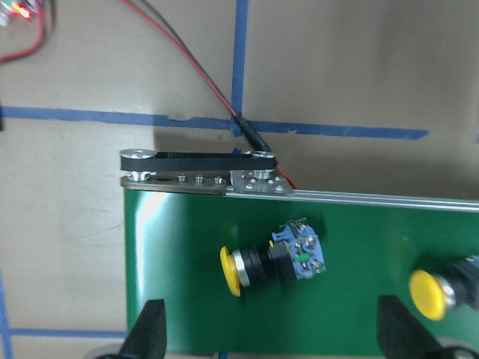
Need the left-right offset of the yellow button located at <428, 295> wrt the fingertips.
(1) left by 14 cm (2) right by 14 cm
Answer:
2
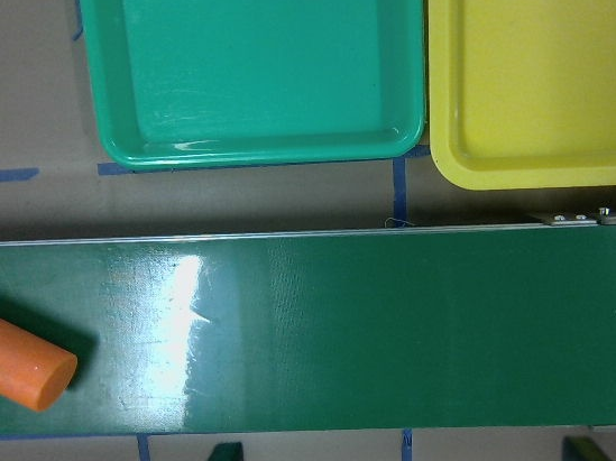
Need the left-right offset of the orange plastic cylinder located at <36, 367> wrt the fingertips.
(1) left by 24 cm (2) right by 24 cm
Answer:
1
